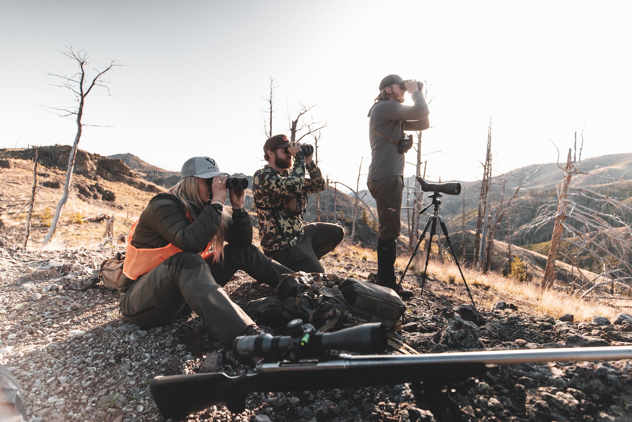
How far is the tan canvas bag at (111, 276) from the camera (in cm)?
344.1
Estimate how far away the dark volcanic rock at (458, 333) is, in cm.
229.9
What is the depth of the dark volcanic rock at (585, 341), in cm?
216.4
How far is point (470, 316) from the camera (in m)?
2.98
